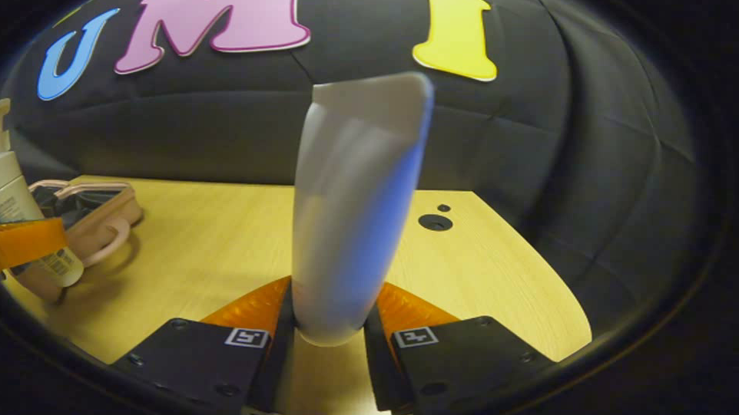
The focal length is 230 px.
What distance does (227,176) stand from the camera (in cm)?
38.3

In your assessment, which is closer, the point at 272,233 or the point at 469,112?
the point at 272,233

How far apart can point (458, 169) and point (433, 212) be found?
13.7 cm

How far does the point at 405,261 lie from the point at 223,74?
0.405 m

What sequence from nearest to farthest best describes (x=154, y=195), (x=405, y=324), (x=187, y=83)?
(x=405, y=324)
(x=187, y=83)
(x=154, y=195)

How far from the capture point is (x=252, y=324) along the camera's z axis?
0.076m

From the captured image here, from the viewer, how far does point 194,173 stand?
14.32 inches

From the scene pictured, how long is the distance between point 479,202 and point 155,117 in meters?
0.690

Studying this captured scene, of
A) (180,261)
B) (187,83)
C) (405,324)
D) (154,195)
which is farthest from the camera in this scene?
(154,195)

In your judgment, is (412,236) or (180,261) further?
(412,236)

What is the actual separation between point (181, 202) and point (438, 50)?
52.6 centimetres

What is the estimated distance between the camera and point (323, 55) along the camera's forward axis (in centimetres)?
26.5

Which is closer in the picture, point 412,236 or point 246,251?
point 246,251

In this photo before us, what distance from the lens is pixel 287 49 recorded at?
24.5cm

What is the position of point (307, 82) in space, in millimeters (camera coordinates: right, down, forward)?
(-84, -215, 292)

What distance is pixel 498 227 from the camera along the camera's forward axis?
1.228ft

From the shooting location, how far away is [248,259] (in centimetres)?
22.4

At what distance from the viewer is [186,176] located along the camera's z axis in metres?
0.365

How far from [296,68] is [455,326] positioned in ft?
1.227

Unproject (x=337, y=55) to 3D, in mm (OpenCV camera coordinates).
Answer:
(-34, -255, 269)

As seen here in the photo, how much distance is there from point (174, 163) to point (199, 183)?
77 millimetres

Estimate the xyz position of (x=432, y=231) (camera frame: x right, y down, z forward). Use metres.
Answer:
(0.095, 0.040, 0.340)

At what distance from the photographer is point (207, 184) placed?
378mm
